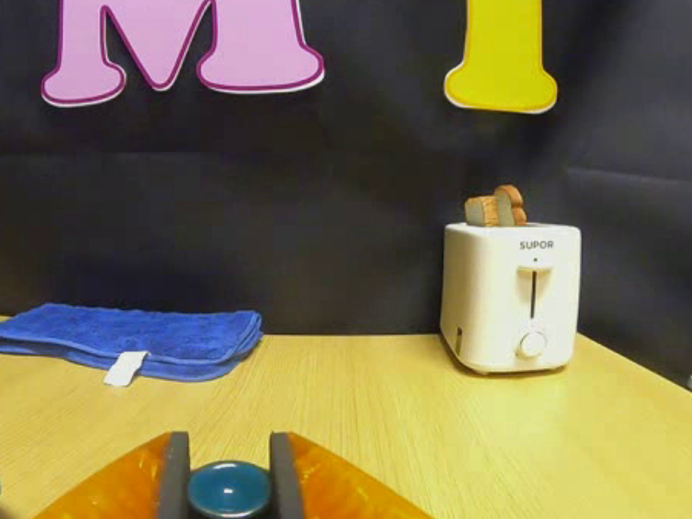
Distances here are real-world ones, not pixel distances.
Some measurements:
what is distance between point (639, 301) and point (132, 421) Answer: About 67.3 centimeters
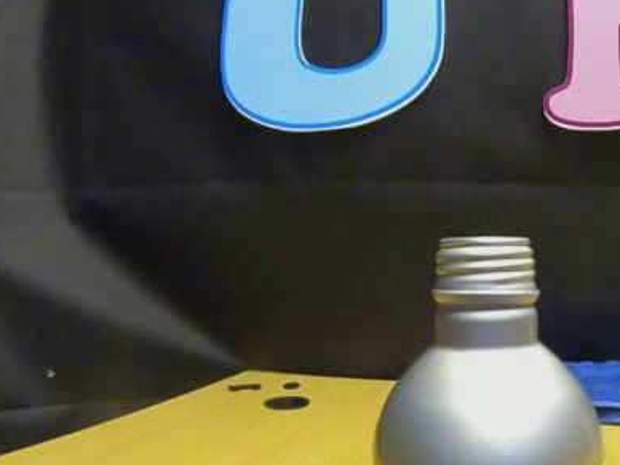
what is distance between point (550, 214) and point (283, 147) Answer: About 34.1 centimeters
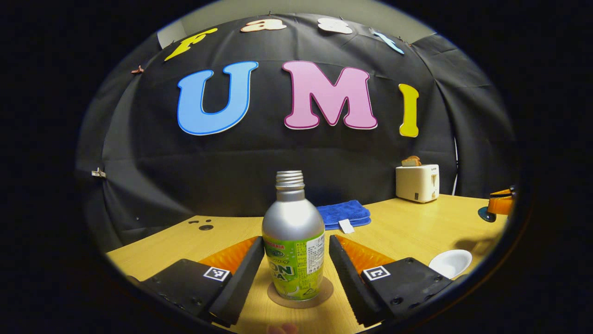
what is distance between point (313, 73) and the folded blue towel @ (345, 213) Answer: About 59.6 centimeters
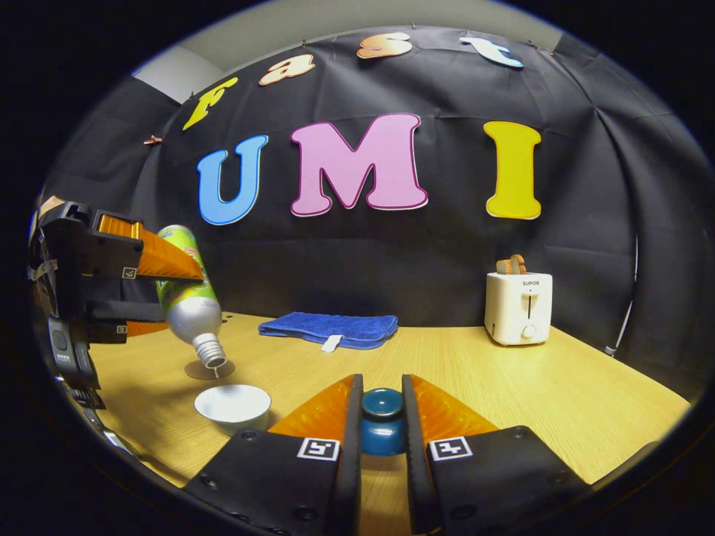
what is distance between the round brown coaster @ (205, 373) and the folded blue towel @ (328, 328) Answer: About 36.4 centimeters
